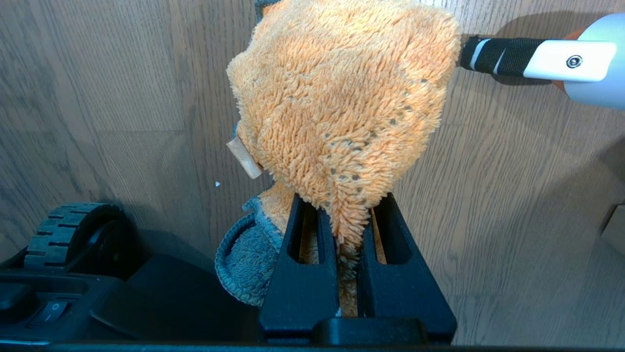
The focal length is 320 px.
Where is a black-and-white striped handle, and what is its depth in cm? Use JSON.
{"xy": [493, 55], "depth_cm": 29.8}
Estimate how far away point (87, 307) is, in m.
0.308
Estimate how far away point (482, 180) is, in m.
0.443
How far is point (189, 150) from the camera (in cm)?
43.6
